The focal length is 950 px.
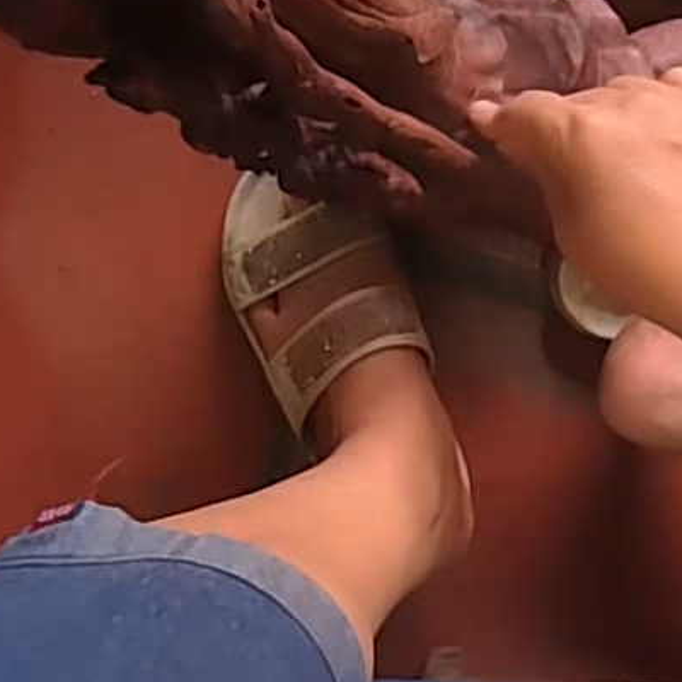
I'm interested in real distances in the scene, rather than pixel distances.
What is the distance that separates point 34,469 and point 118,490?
5.0 cm

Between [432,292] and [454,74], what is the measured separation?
15.8 centimetres

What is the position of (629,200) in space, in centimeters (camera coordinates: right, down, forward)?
(9.9, -4.8, 32.0)

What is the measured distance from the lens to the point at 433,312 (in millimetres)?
528

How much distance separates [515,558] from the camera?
536 millimetres

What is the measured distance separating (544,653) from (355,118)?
339 millimetres

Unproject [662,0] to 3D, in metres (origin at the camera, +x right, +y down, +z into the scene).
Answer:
(0.175, -0.185, 0.493)

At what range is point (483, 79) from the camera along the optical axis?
1.304 feet

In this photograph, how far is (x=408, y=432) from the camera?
17.30 inches

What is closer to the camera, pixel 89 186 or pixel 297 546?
pixel 297 546

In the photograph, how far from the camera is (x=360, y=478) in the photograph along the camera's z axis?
40.4 centimetres

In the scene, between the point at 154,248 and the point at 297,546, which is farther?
the point at 154,248

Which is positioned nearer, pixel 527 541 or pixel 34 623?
pixel 34 623

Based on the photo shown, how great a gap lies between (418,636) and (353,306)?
187mm

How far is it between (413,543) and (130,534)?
0.586 ft

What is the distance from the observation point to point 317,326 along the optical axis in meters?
0.471

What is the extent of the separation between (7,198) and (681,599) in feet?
1.408

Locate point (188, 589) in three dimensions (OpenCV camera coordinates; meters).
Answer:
(-0.034, 0.056, 0.228)

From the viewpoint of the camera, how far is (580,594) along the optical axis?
0.531 meters

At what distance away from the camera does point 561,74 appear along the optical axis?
0.394 meters

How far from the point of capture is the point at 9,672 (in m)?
0.188

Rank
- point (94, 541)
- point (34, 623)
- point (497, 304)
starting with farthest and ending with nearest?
point (497, 304) > point (94, 541) > point (34, 623)

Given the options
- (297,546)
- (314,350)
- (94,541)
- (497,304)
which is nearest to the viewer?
(94,541)
